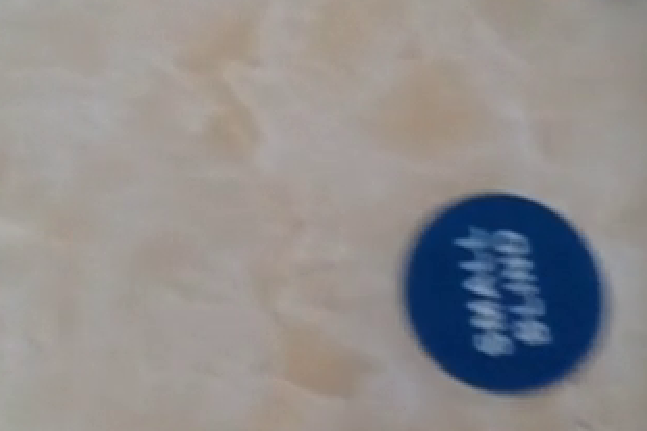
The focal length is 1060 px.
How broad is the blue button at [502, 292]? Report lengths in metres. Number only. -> 0.047
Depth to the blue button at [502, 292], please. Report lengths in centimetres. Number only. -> 24.5
